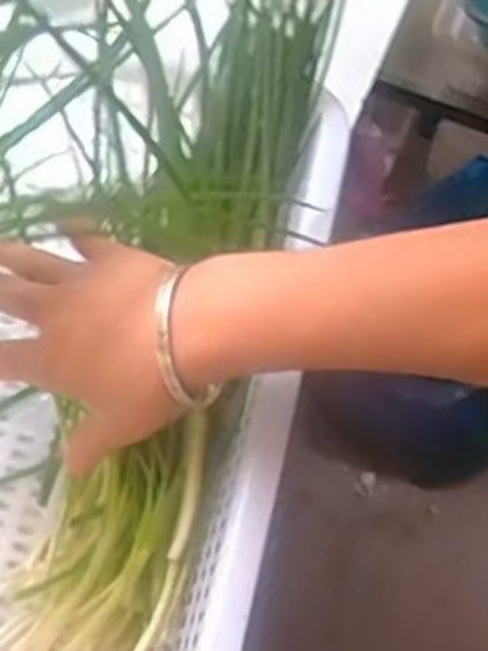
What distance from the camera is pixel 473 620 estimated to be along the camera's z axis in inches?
49.69

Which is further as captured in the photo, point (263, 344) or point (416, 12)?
point (416, 12)

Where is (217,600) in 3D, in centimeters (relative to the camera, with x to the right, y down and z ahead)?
(-1.2, 12.1, 40.4)

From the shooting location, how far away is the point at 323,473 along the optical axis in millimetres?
1368

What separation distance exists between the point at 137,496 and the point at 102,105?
22.5 cm

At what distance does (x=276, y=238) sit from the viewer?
18.21 inches

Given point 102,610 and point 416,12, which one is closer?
point 102,610

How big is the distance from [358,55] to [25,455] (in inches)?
14.76

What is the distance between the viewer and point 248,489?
1.382 feet

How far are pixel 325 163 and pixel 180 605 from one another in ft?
0.806

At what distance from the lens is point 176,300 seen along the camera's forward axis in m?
0.376

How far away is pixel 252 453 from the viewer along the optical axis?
1.402ft

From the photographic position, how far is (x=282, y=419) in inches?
16.91

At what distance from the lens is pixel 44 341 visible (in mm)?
427

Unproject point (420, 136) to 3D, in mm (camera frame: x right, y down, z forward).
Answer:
(256, -274, 1306)

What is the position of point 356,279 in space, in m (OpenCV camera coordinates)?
(0.044, -0.018, 0.356)

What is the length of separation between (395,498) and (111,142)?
0.952 m

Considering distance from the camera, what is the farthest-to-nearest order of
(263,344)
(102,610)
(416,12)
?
(416,12)
(102,610)
(263,344)

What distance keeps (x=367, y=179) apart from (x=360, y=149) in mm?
33

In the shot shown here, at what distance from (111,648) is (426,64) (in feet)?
2.845

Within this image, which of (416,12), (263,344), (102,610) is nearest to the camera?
(263,344)

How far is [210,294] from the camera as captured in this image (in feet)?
1.225
